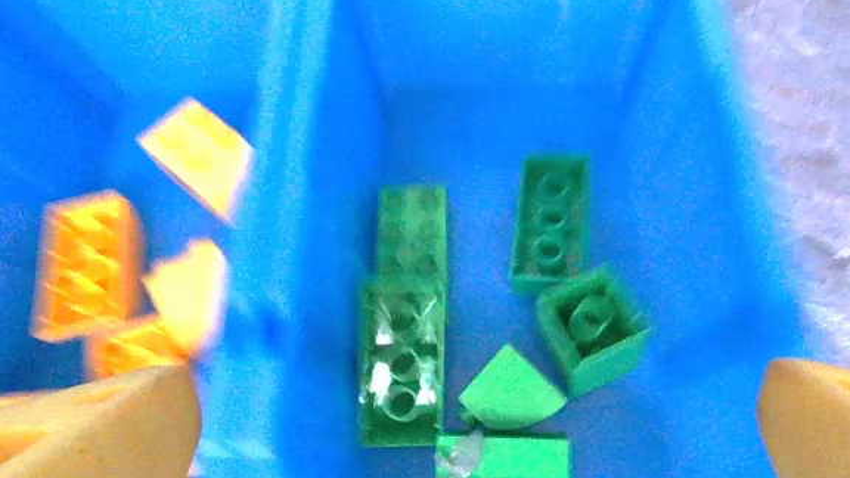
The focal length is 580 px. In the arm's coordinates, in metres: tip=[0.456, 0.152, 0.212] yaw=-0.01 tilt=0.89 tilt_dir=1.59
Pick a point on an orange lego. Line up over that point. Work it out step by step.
Orange lego: pixel (90, 247)
Where the gripper would land: (492, 423)
Error right in the image ≈ -0.182 m
Error up in the image ≈ 0.076 m
Image right, in the arm's axes = (cos(yaw), sin(yaw)) = (cos(-0.01), sin(-0.01)) = (1.000, -0.010)
Image up, in the arm's axes = (-sin(yaw), cos(yaw)) = (0.010, 1.000)
Move = error right × image right + error up × image up = -0.182 × (1.000, -0.010) + 0.076 × (0.010, 1.000) = (-0.181, 0.078) m
Goal = tip + move = (0.456, 0.152) + (-0.181, 0.078) = (0.275, 0.230) m
Length of the move = √((-0.181)² + 0.078²) = 0.197 m
Lined up already (within 0.02 m)? 0.197 ≥ 0.02, so no
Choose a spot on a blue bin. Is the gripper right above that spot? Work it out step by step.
Blue bin: pixel (434, 46)
Where the gripper would land: (492, 423)
Error right in the image ≈ -0.025 m
Error up in the image ≈ 0.177 m
Image right, in the arm's axes = (cos(yaw), sin(yaw)) = (cos(-0.01), sin(-0.01)) = (1.000, -0.010)
Image up, in the arm's axes = (-sin(yaw), cos(yaw)) = (0.010, 1.000)
Move = error right × image right + error up × image up = -0.025 × (1.000, -0.010) + 0.177 × (0.010, 1.000) = (-0.023, 0.177) m
Goal = tip + move = (0.456, 0.152) + (-0.023, 0.177) = (0.433, 0.329) m
Length of the move = √((-0.023)² + 0.177²) = 0.178 m
Lined up (within 0.02 m)? 0.178 ≥ 0.02, so no
